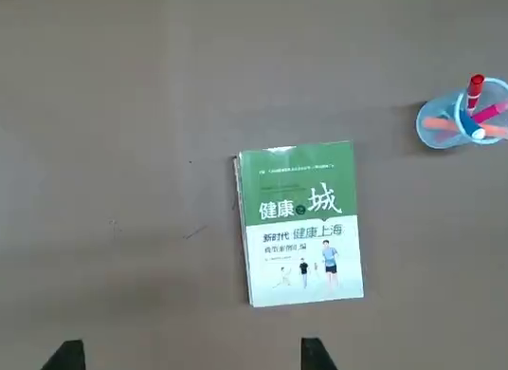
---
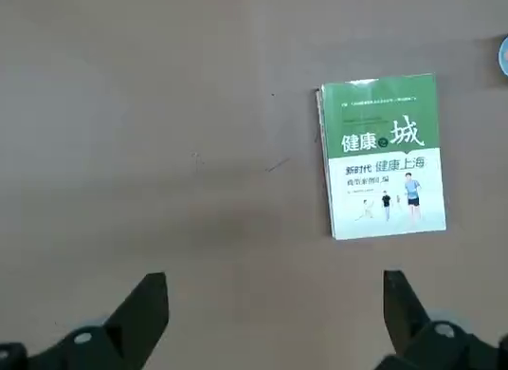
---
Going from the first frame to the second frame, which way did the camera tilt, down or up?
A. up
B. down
B
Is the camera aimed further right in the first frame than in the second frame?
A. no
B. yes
B
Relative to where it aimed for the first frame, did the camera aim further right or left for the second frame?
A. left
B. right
A
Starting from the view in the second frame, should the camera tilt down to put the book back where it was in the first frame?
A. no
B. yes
A
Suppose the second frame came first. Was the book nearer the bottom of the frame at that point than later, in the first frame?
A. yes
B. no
B
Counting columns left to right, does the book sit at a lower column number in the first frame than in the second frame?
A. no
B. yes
B
